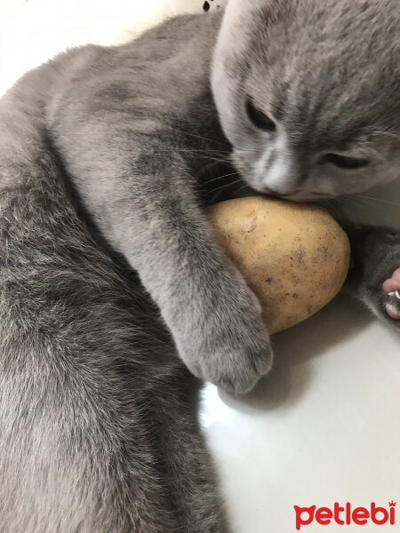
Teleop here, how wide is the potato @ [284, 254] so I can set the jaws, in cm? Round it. About 7 centimeters.
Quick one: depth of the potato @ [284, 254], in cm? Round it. About 37 centimeters.
